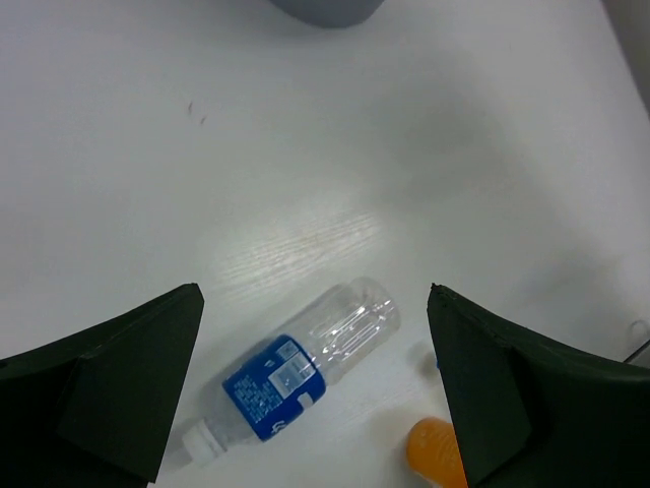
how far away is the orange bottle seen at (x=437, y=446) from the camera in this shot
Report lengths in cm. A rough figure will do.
~37 cm
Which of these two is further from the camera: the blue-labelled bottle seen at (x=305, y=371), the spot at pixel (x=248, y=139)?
the spot at pixel (x=248, y=139)
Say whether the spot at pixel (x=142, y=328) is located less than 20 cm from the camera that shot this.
yes
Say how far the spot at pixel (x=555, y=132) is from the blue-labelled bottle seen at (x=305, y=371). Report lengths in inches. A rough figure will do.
~20 in
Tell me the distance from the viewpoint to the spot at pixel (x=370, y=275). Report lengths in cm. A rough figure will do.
~43 cm
